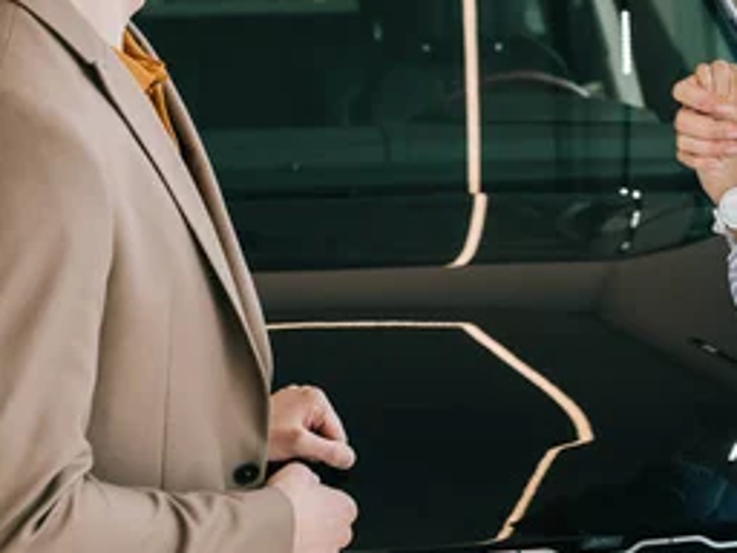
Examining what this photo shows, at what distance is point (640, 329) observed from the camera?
2268mm

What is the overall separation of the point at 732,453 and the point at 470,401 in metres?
0.25

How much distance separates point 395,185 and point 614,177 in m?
0.28

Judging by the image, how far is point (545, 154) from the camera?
114 inches

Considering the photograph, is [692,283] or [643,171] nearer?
[692,283]

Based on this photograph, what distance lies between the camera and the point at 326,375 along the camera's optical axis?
213 cm

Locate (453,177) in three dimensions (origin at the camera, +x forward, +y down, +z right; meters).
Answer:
(2.85, -0.13, 0.11)

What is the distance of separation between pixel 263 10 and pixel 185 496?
5.91ft

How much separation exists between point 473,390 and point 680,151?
0.42 m

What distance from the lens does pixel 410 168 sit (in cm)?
287

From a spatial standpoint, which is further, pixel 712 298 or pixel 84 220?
pixel 712 298

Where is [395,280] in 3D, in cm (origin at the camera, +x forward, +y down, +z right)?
(242, 0, 3)

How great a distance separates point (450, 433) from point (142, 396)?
72 centimetres

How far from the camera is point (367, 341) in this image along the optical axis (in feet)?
7.29

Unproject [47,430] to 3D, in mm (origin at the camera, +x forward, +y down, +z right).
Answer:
(1286, 87, -181)

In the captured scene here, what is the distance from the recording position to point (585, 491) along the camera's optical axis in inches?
79.3

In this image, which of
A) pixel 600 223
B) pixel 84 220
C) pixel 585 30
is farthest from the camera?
pixel 585 30

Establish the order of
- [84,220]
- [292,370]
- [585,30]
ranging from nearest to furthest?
[84,220], [292,370], [585,30]

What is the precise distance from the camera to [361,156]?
9.52ft

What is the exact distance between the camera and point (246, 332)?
4.66 ft

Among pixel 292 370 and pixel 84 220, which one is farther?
pixel 292 370

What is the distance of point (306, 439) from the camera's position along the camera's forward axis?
1683mm

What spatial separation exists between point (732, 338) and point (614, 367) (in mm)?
156
